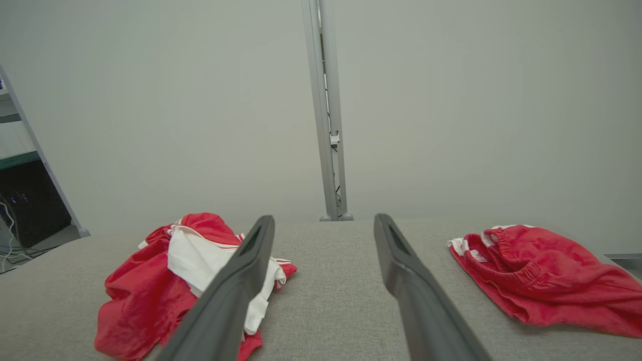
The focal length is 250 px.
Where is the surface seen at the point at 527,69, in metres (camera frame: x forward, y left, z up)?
(0.587, -0.512, 0.271)

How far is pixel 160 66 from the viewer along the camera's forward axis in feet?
2.27

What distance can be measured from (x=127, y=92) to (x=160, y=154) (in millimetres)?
204

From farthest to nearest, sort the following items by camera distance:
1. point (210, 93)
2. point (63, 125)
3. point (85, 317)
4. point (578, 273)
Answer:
point (63, 125)
point (210, 93)
point (85, 317)
point (578, 273)

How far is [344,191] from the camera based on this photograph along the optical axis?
0.77 meters

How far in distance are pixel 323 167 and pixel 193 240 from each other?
0.51 m

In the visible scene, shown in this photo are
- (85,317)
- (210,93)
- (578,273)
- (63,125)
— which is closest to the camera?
(578,273)

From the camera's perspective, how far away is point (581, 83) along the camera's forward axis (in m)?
0.58

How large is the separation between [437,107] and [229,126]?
1.905 feet

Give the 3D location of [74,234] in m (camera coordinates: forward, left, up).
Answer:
(1.460, 1.484, -0.335)

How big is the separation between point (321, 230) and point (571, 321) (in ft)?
1.07

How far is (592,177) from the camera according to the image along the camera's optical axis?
0.65 metres

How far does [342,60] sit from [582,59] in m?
0.58

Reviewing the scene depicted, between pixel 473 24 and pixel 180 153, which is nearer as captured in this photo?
pixel 473 24

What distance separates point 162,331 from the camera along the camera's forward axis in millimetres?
247

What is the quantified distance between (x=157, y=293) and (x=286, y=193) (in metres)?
0.55

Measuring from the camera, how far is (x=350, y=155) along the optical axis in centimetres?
72.8

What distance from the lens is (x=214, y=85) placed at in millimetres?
693

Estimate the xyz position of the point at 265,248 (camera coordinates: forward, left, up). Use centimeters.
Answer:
(9.0, 2.0, -2.5)

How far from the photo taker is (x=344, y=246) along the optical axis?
0.39 metres

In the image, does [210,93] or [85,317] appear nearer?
[85,317]

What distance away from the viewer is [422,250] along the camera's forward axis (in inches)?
14.05

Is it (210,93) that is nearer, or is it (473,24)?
(473,24)
